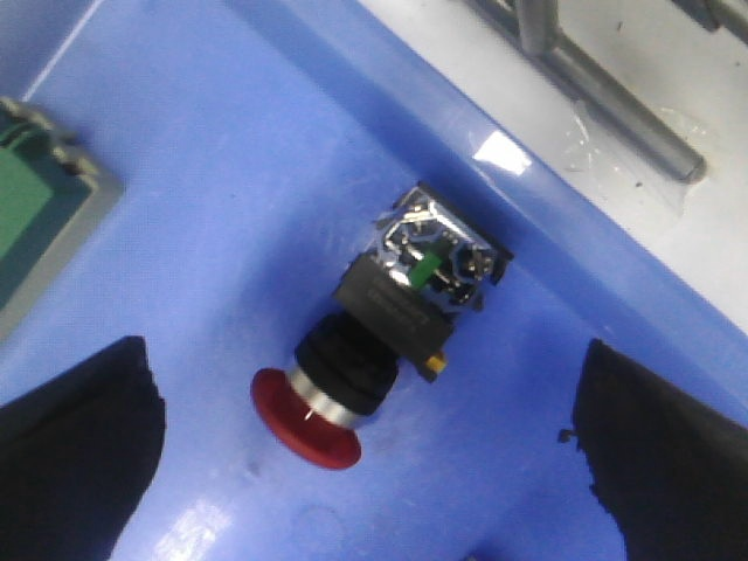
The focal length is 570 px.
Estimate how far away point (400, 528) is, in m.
0.187
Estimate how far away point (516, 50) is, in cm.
17.6
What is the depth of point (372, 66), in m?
0.156
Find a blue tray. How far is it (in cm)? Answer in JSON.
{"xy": [261, 127], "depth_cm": 18.8}
